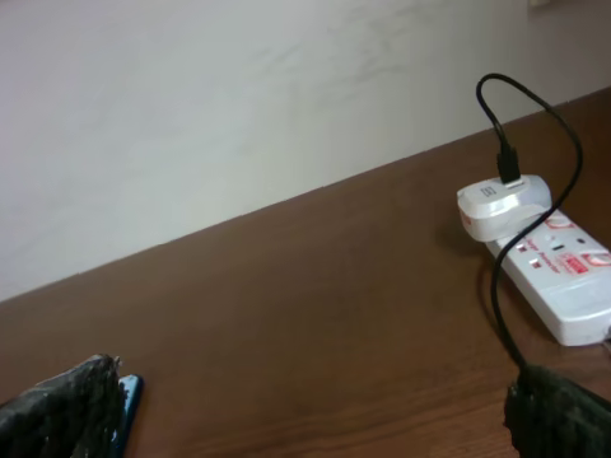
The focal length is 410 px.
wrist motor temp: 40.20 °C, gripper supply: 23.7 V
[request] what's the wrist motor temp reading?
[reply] 40.20 °C
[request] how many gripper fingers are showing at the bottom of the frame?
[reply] Two gripper fingers are showing.
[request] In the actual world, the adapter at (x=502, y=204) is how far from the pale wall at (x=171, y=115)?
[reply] 445 millimetres
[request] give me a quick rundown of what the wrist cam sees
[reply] A brown surface meets a pale wall, with the view tilted. On the right there's a white power strip with a white plug-in charger and a black cable attached. Dark gripper fingers show at the bottom corners, and a thin blue and black object is partly visible by the left one.
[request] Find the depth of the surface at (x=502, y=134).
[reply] 328 millimetres
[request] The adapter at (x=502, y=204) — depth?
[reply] 329 millimetres
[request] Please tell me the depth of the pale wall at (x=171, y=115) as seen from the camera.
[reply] 576 millimetres
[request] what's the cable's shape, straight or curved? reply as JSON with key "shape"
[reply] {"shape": "curved"}
